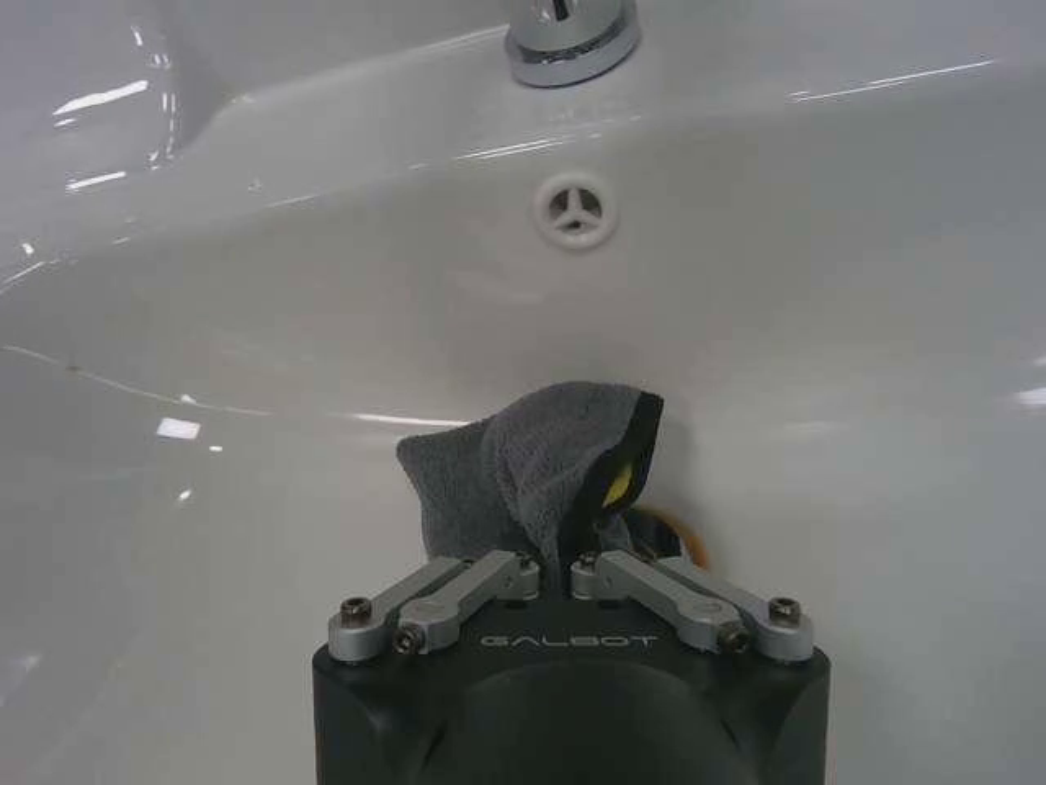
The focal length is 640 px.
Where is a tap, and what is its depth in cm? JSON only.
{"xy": [561, 41], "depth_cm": 22.3}
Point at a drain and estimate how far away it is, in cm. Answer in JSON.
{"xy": [576, 208], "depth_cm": 21.9}
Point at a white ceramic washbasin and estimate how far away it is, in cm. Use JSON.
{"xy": [324, 282], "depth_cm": 25.3}
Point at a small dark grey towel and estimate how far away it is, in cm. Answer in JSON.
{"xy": [546, 494], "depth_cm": 17.7}
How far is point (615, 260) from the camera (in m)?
0.228
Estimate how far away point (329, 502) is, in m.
0.283
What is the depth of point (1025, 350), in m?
0.208
